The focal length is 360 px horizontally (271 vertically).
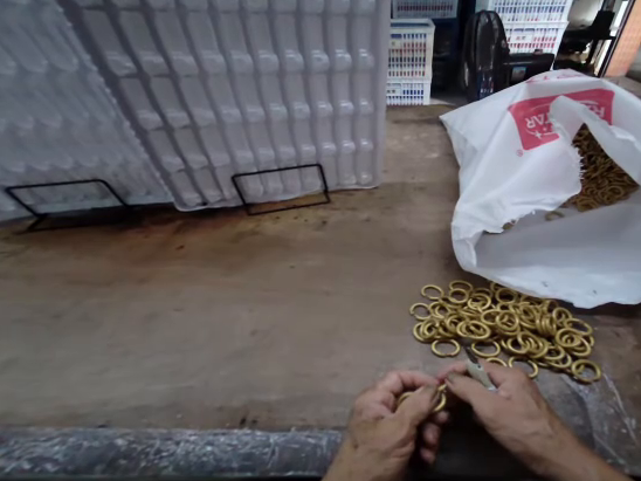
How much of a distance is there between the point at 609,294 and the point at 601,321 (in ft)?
0.143

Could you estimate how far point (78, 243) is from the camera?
68.1cm

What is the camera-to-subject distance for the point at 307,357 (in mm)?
423

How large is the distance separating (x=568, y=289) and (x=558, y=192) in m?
0.163

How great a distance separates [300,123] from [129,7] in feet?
0.811

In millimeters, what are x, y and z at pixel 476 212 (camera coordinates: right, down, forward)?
(208, -48, 446)

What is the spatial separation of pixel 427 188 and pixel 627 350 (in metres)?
0.462

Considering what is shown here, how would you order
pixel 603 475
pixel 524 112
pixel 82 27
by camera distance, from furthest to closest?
pixel 524 112, pixel 82 27, pixel 603 475

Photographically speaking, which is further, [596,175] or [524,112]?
[596,175]

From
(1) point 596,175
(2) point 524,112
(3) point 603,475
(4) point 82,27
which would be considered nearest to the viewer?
(3) point 603,475

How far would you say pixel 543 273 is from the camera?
17.46 inches

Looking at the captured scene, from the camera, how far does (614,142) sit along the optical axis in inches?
14.16

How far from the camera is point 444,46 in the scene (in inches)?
119.11

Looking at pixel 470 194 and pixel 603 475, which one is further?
pixel 470 194

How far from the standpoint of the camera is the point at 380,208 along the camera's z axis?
641mm

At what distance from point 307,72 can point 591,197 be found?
0.550 metres

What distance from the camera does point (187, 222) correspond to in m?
0.691

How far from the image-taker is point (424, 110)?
106.2cm

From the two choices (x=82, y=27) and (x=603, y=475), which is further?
(x=82, y=27)

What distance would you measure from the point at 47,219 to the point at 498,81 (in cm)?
132.5

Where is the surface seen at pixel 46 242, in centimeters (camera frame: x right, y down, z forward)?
(-42.6, 0.0, 70.0)

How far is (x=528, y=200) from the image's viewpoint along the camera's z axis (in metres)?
0.413

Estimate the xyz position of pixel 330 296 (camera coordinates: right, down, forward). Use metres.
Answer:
(0.019, 0.096, 0.489)
